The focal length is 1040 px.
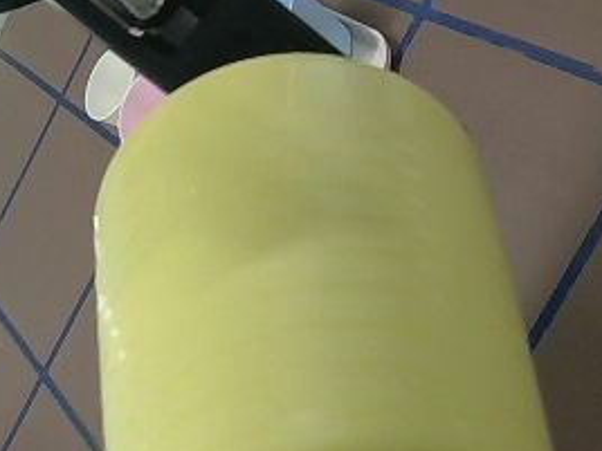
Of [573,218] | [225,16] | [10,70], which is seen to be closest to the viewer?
[225,16]

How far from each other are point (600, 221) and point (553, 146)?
0.067 m

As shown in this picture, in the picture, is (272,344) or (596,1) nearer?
(272,344)

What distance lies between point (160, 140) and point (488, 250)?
5.5 centimetres

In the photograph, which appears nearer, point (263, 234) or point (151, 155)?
point (263, 234)

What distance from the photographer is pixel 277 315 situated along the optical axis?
13.5cm

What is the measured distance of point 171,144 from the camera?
0.542 ft

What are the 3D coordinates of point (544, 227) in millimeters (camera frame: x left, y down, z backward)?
(-158, 1, -687)

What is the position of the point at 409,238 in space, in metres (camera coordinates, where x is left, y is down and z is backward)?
(-0.015, 0.002, -0.147)

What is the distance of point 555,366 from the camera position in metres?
0.652

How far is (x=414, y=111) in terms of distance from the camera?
6.74 inches

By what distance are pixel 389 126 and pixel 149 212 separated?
4.0 cm

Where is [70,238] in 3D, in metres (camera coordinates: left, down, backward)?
(0.245, 0.014, -1.101)

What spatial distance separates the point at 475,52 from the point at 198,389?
67.3 centimetres

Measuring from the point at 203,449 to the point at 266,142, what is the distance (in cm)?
5.2

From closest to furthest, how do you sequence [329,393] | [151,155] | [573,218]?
[329,393] → [151,155] → [573,218]

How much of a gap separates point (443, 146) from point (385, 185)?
0.067ft

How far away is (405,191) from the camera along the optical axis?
15.5 centimetres

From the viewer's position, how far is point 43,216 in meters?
1.153

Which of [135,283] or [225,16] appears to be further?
[225,16]

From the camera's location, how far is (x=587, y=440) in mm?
623

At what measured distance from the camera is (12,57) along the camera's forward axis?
1.331 m

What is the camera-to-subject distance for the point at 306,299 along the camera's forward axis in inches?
5.35
